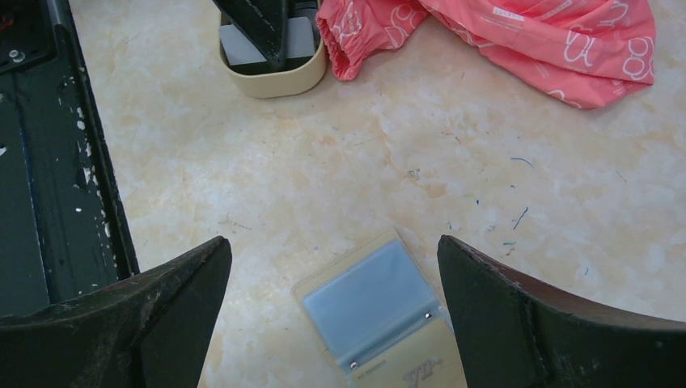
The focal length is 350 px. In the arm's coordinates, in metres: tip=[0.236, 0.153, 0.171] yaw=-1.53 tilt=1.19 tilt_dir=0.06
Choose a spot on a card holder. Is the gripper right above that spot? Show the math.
Card holder: at (372, 307)
Where the gripper would land: (345, 277)
Error right in the image: about 0.022 m
Error up in the image: about -0.024 m
Image right, in the arm's axes = (cos(yaw), sin(yaw)) = (cos(-1.53), sin(-1.53)) = (0.041, -0.999)
Image up, in the arm's axes = (-sin(yaw), cos(yaw)) = (0.999, 0.041)
Move = error right * image right + error up * image up = 0.022 * (0.041, -0.999) + (-0.024) * (0.999, 0.041) = (-0.023, -0.023) m
Goal = tip + move = (0.236, 0.153) + (-0.023, -0.023) = (0.213, 0.130) m
Length of the move = sqrt((-0.023)^2 + (-0.023)^2) = 0.033 m
Lined up (within 0.02 m)? 0.033 >= 0.02, so no
